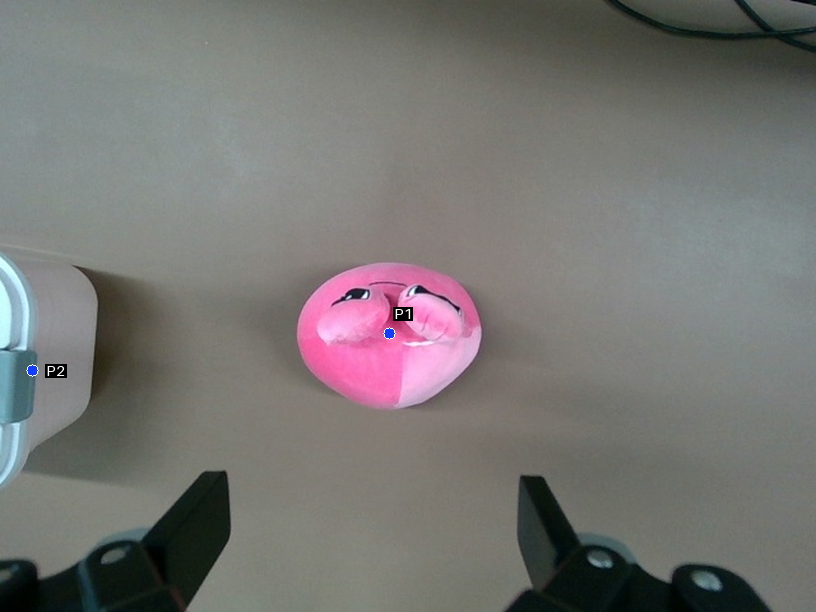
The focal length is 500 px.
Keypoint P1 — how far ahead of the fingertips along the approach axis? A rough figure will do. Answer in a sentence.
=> Along the tool axis, keypoint P1 sits beyond the tool tip by 253 millimeters.
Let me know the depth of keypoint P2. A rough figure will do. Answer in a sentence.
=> The estimated depth of keypoint P2 from the camera is 436 millimeters.
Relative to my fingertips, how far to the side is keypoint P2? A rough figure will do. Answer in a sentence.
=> The horizontal offset in the image from the tool tip to keypoint P2 is 324 millimeters to the left.
